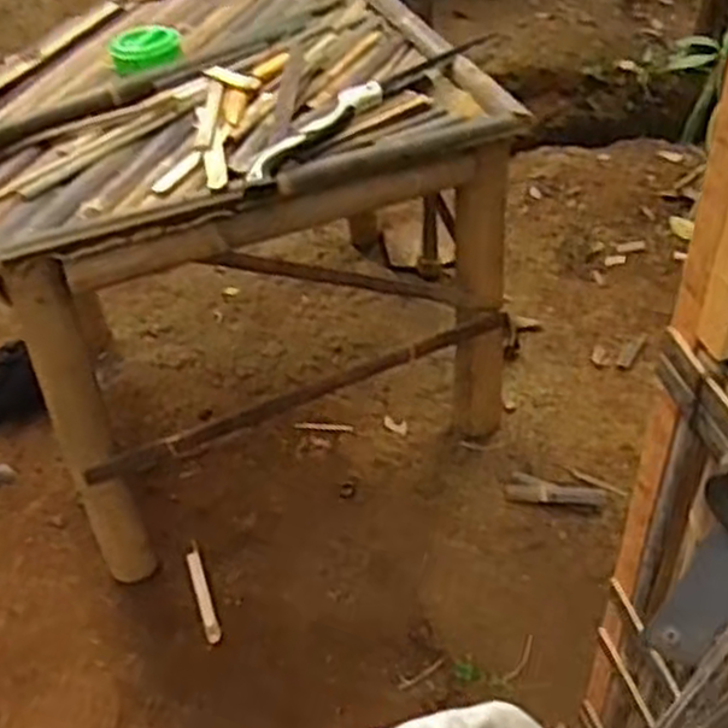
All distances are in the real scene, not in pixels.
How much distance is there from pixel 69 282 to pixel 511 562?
2.804 ft

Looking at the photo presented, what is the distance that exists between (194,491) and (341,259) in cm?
78.4

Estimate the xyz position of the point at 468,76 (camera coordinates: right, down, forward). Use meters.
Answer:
(0.169, -0.464, 1.481)

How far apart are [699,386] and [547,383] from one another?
116.5 centimetres

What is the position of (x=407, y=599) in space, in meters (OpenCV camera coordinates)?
(0.073, 0.390, 1.541)

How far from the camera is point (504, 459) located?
1759 mm

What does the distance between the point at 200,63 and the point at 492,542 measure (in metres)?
0.966

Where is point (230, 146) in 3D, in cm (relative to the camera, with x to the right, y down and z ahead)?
(-19.4, -31.8, 134.5)

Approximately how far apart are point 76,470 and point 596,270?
1343mm

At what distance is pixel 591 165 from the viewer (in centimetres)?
263.5

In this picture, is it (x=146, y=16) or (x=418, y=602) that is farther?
(x=146, y=16)

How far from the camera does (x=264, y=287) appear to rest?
2.216 m

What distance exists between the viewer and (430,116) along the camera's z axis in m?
1.417

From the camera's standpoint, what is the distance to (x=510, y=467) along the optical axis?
175.1cm

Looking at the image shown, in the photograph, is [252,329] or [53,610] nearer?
[53,610]

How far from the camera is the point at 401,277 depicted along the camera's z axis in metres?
2.247

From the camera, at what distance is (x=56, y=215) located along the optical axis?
4.187ft

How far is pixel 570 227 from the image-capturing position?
238.9cm

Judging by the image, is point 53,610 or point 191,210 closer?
point 191,210

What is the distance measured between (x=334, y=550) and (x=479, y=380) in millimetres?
404

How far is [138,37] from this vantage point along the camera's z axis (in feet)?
5.451

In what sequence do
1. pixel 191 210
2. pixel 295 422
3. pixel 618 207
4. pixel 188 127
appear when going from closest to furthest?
pixel 191 210
pixel 188 127
pixel 295 422
pixel 618 207

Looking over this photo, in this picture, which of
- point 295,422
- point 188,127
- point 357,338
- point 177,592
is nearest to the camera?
point 188,127
